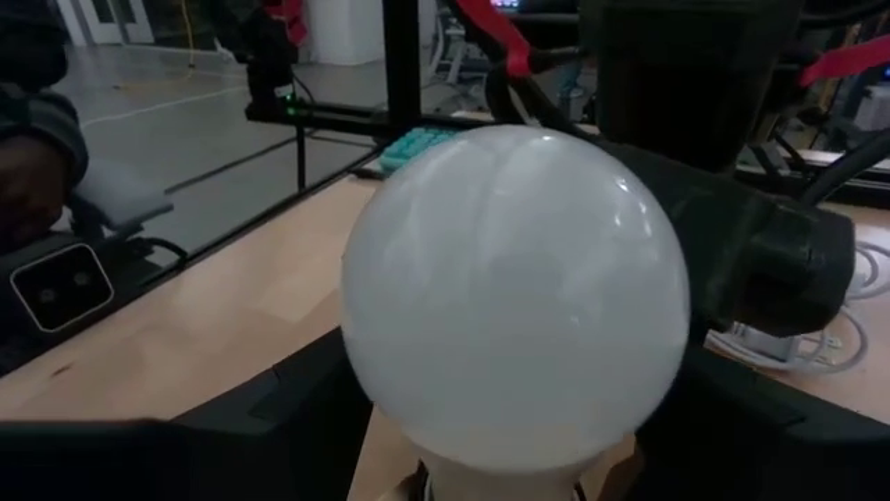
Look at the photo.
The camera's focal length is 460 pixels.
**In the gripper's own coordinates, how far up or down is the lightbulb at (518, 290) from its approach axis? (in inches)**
up: 1.3

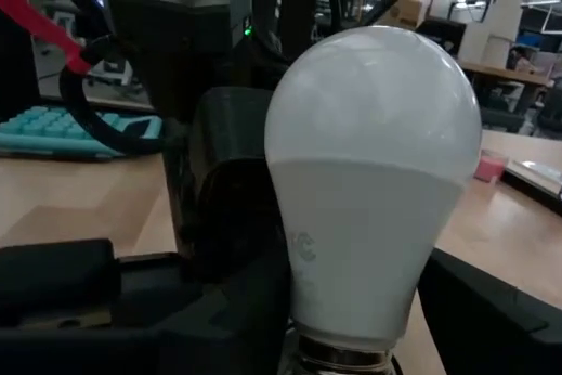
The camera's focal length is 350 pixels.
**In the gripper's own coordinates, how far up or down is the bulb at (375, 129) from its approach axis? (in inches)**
up: 1.7

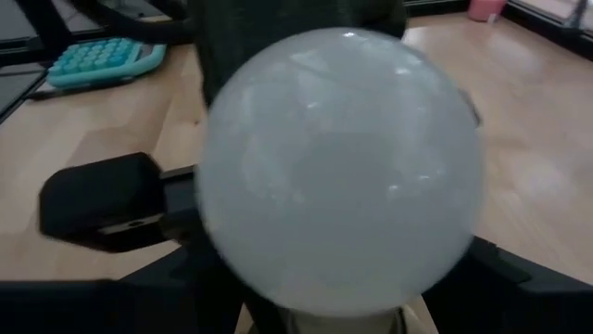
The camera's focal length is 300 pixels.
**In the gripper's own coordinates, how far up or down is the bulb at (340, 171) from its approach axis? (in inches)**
up: 1.4

